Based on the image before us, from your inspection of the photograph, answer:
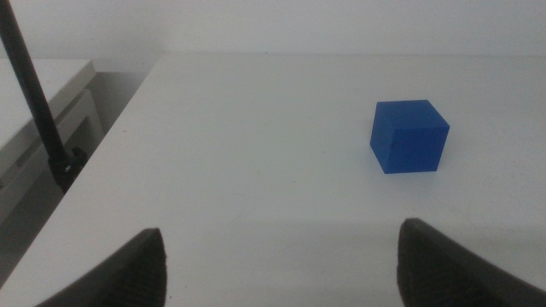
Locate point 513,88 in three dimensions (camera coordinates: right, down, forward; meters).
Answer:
(0.310, -0.089, 0.510)

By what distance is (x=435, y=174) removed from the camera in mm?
365

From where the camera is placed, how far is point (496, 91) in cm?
50.4

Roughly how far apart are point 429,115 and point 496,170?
87 mm

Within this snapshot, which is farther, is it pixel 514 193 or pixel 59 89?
pixel 59 89

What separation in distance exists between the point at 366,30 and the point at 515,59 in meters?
0.23

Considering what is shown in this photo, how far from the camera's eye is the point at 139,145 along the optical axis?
413mm

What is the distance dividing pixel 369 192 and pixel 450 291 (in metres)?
0.26

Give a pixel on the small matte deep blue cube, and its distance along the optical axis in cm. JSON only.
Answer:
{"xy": [409, 137], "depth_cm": 34.2}

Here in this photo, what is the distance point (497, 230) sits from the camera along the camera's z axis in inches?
12.02

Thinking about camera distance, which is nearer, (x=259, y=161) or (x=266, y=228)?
(x=266, y=228)

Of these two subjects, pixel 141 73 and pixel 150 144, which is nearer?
pixel 150 144

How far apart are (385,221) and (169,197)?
0.19 metres

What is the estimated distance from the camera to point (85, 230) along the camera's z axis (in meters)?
0.31

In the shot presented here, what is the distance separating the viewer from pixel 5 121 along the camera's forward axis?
0.45m

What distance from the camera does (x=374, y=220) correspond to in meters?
0.32

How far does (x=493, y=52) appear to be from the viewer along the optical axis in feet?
1.97

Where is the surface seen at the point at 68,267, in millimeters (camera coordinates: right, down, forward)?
(-152, 82, 283)
